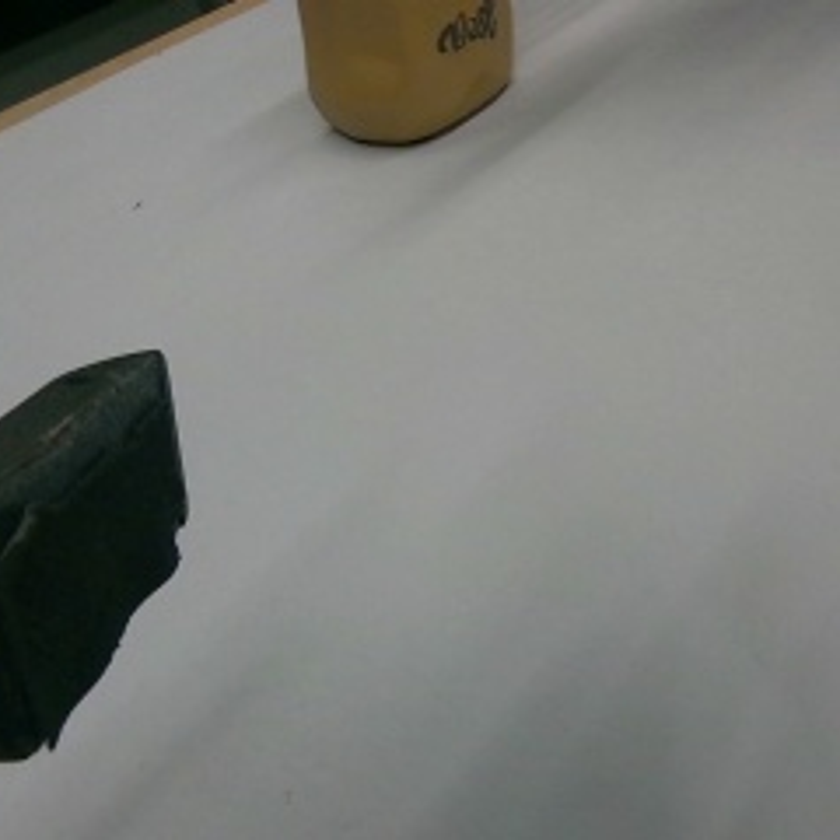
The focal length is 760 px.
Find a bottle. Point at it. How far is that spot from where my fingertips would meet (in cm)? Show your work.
Where the fingertips would meet: pixel (533, 433), depth ≈ 11.2 cm
Bottle: pixel (407, 57), depth ≈ 26.5 cm
Ahead = object depth - fingertip depth = 26.5 - 11.2 = 15.3 cm
Right of the fingertips ≈ -3.0 cm
Down from the fingertips ≈ -12.9 cm
Total distance = √(ahead² + right² + down²) = √(15.3² + (-3.0)² + (-12.9)²) = 20.2 cm
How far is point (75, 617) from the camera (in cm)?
7.6
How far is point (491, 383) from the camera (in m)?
0.19
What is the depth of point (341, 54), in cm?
27.1
